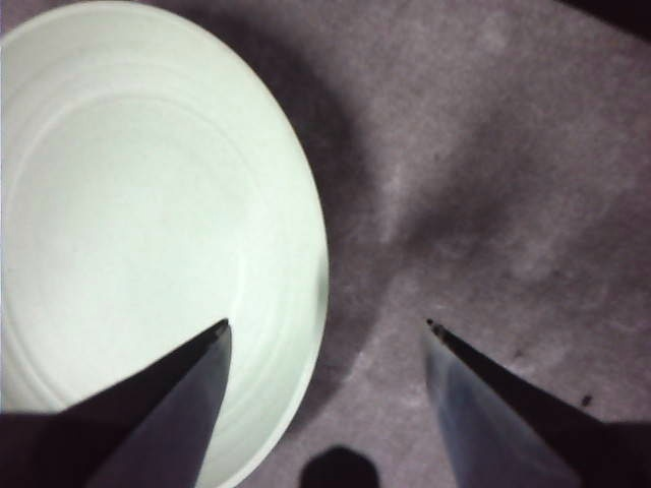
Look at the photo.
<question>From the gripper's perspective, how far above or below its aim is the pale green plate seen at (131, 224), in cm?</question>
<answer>0.7cm up.</answer>
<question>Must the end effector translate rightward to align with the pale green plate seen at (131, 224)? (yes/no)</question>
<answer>No.</answer>
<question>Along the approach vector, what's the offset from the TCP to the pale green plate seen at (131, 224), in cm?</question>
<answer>Approximately 7.6cm.</answer>
